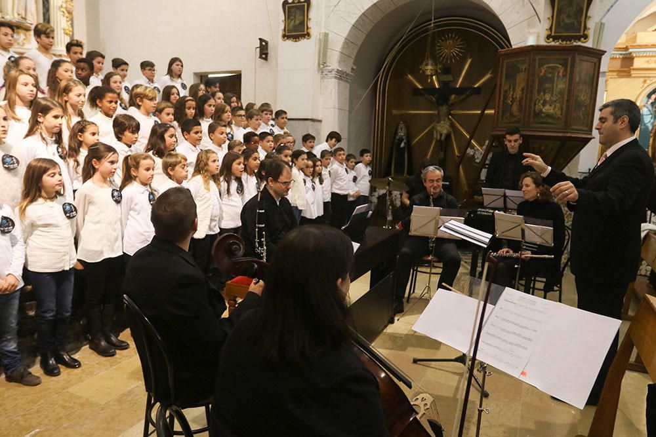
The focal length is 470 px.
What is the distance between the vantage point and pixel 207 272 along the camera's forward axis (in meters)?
5.04

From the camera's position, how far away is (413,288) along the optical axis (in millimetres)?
5426

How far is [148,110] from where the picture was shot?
5.64 m

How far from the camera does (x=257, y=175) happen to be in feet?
19.0

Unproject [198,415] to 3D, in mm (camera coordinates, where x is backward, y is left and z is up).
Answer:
(-2902, 802, -1223)

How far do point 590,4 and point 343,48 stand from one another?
13.1 feet

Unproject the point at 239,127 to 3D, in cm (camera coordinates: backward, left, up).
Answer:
(-736, 139, 143)

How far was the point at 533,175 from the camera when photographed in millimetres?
4688

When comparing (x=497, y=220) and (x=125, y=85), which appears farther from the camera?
(x=125, y=85)

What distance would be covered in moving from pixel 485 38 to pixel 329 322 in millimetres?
9876

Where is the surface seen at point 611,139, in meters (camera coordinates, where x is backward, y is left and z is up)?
(-3.01, -1.82, 0.51)

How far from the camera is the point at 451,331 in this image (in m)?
2.27

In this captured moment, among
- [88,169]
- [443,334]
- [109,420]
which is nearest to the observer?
[443,334]

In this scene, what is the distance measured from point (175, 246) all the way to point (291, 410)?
1.16m

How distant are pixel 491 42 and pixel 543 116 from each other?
4.21m

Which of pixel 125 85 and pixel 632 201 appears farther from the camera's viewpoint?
pixel 125 85

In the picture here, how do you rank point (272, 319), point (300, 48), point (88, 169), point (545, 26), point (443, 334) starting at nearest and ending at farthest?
point (272, 319) → point (443, 334) → point (88, 169) → point (545, 26) → point (300, 48)

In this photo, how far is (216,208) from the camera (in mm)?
4648

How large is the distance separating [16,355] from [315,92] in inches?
271

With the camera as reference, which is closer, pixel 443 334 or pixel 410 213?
pixel 443 334

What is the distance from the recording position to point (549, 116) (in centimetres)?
601

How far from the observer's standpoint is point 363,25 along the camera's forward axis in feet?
28.8

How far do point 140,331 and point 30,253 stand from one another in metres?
1.65
